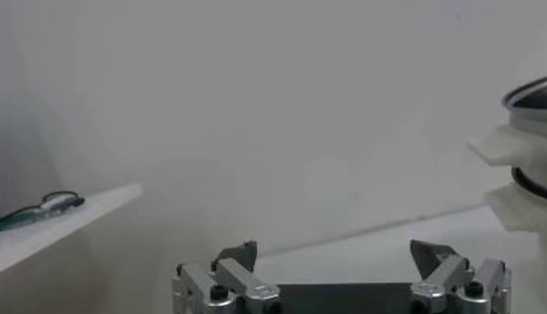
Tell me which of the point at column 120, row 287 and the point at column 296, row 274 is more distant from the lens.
point at column 120, row 287
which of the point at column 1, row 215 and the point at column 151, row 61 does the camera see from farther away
point at column 1, row 215
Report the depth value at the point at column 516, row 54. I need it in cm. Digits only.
57.9
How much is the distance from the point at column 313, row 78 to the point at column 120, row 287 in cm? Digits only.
57.8
